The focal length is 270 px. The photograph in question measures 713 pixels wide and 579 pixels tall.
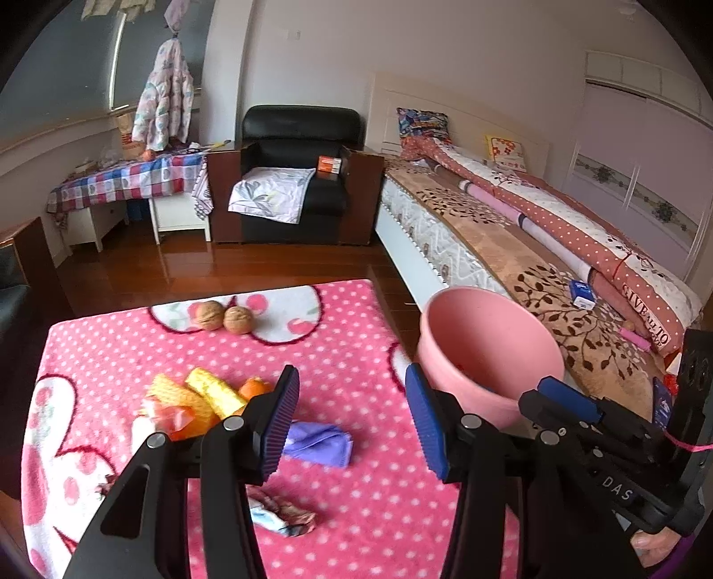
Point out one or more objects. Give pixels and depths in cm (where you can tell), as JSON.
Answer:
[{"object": "checked-cloth side table", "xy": [129, 182]}, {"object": "crumpled purple tissue", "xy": [318, 442], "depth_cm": 21.2}, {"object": "bed", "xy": [534, 250], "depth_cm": 65.3}, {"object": "black armchair", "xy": [303, 124], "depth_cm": 151.3}]

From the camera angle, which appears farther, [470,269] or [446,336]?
[470,269]

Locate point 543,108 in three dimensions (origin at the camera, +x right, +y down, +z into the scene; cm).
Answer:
(175.5, -180.0, 159.3)

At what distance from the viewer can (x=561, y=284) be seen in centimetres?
51.9

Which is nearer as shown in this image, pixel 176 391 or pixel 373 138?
pixel 176 391

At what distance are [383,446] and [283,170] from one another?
5.052 feet

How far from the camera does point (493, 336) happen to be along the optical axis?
1.432ft

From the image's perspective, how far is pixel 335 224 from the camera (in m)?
1.458

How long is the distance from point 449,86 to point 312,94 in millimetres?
1018

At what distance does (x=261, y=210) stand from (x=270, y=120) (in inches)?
29.97

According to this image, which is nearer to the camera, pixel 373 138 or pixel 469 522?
pixel 469 522

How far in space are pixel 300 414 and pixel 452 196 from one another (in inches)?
39.11

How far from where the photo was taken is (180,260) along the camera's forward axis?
1283 millimetres

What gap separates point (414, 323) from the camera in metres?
1.150

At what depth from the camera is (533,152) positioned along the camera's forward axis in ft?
6.056

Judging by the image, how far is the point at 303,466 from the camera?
20.8 centimetres

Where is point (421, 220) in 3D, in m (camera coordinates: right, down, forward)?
(0.257, -0.315, 1.004)

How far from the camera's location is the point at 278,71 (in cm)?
136.8
